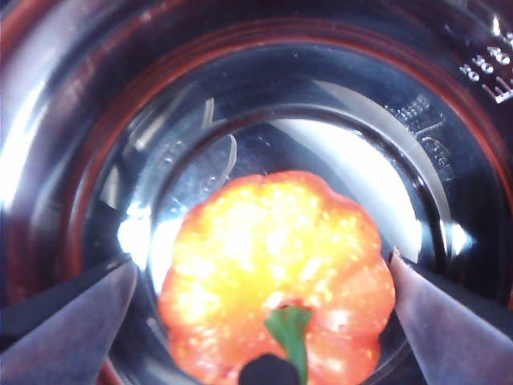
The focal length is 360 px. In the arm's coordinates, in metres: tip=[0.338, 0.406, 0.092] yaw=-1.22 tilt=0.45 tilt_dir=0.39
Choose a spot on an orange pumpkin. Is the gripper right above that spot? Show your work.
Orange pumpkin: pixel (272, 241)
Where the gripper would land: (262, 261)
Offset right in the image ~ 0.003 m
Offset up in the image ~ 0.009 m
Image right, in the arm's axes = (cos(yaw), sin(yaw)) = (cos(-1.22), sin(-1.22)) = (0.344, -0.939)
Image up, in the arm's axes = (-sin(yaw), cos(yaw)) = (0.939, 0.344)
Move = offset right * image right + offset up * image up = 0.003 * (0.344, -0.939) + 0.009 * (0.939, 0.344) = (0.009, 0.000) m
New position = tip + move = (0.338, 0.406) + (0.009, 0.000) = (0.347, 0.406) m
Distance to move = sqrt(0.009**2 + 0.000**2) = 0.009 m
Lined up (within 0.02 m)? 0.009 < 0.02, so yes
